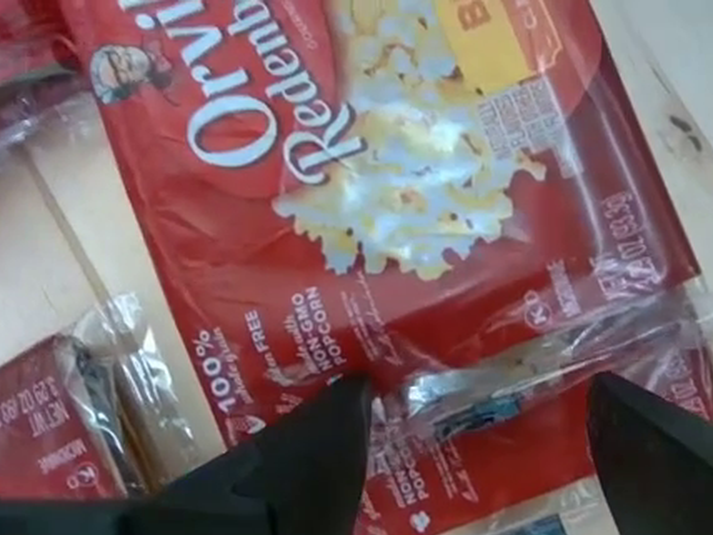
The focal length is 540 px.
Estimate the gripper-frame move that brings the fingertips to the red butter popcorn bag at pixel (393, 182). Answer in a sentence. Using the gripper's own axes, the move from the fingertips to the red butter popcorn bag at pixel (393, 182) is 0.017 m left, 0.042 m up and 0.005 m forward.
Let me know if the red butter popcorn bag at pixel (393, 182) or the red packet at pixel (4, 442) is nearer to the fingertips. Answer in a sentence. Out of the red butter popcorn bag at pixel (393, 182) and the red packet at pixel (4, 442), the TCP is closer to the red butter popcorn bag.
